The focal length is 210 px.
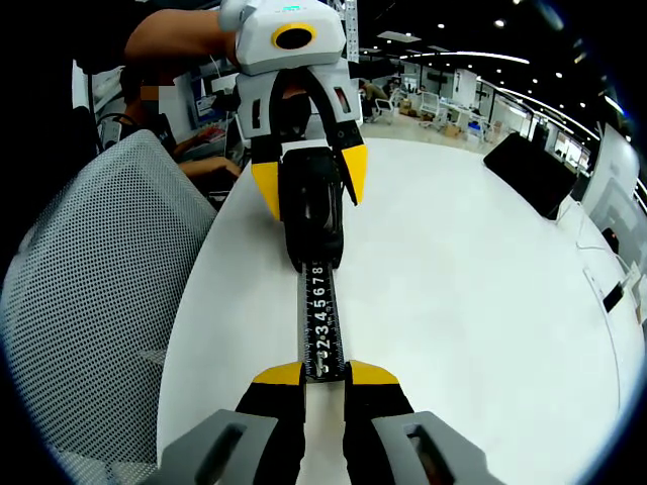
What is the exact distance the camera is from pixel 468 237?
0.205 metres

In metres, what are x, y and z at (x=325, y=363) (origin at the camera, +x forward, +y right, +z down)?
(0.115, 0.000, 0.063)

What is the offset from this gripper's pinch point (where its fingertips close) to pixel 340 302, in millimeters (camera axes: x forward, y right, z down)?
(35, 7, -26)

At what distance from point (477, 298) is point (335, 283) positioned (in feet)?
0.427

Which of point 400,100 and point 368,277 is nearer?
point 368,277

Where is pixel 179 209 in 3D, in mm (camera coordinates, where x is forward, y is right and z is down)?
(216, -181, -58)

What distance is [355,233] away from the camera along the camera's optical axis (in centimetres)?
21.2

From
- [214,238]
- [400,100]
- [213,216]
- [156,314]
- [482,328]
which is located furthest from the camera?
[400,100]

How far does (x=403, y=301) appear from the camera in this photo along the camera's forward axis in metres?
0.158

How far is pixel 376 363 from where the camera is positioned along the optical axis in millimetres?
127

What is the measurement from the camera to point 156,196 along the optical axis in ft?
0.599

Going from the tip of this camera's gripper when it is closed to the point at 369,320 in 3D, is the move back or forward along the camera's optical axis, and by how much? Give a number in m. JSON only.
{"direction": "forward", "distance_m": 0.024}

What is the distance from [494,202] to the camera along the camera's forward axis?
0.852 ft

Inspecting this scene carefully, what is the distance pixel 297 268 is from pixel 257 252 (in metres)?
0.050

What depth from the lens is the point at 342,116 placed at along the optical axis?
0.140 meters

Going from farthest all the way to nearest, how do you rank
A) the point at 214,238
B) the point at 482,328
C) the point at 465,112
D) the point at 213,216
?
the point at 465,112
the point at 213,216
the point at 214,238
the point at 482,328

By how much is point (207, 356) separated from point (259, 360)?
0.042 meters

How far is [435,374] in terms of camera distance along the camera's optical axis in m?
0.117

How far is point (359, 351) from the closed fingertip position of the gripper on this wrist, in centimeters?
2.1

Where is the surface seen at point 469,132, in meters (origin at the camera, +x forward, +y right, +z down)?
(2.946, 2.802, -2.403)

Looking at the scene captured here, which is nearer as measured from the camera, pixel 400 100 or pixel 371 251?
pixel 371 251

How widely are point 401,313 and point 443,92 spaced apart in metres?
5.456

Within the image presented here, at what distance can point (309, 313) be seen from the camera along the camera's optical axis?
0.140 meters

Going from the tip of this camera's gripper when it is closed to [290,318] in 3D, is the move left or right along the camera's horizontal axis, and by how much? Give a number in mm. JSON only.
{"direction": "left", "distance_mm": 30}

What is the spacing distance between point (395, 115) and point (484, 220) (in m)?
4.168

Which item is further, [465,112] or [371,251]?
[465,112]

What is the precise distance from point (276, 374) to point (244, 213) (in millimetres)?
207
